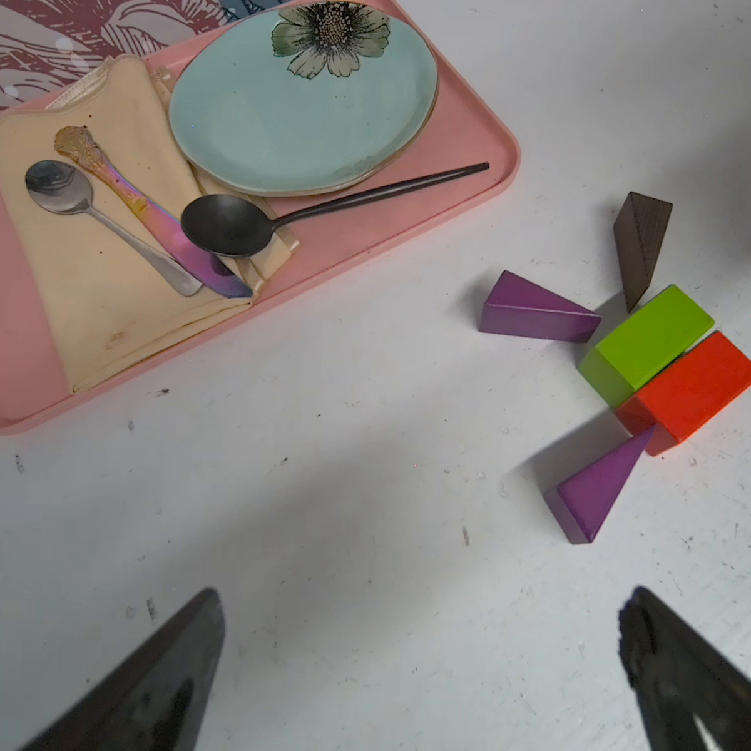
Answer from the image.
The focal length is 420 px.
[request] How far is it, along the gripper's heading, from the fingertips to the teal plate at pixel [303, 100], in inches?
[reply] 12.6 inches in the pointing direction.
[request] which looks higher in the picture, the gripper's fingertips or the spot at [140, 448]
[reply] In the picture, the spot at [140, 448] appears higher than the gripper's fingertips.
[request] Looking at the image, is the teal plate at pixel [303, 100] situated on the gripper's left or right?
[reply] Pretty sure it's left.
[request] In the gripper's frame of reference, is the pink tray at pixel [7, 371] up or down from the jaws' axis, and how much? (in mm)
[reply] The gripper's vertical error to the pink tray at pixel [7, 371], expressed in its own frame, is 31 millimeters down.
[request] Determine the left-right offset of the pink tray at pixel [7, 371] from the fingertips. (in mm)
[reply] For the pink tray at pixel [7, 371]: 253 millimeters to the left.
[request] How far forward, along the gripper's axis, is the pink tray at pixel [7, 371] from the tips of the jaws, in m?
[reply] 0.167 meters from the fingertips.
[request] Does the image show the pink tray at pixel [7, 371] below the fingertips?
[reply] No.
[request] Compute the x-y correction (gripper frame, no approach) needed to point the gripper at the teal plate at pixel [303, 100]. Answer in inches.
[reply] The sideways and vertical offset from the gripper's axis to the teal plate at pixel [303, 100] is 3.6 inches to the left and 4.5 inches up.
